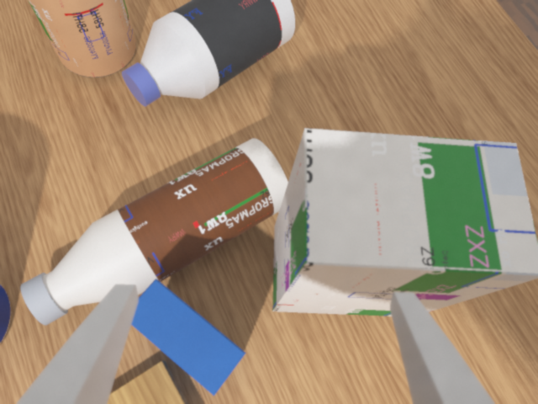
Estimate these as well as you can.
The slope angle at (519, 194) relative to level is 0 deg.
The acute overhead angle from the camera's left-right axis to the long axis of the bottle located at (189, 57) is 42 deg.
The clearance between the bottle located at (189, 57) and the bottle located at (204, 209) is 5.6 centimetres.
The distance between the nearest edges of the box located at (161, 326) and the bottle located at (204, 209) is 1.3 centimetres.
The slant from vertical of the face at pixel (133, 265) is 52 deg.
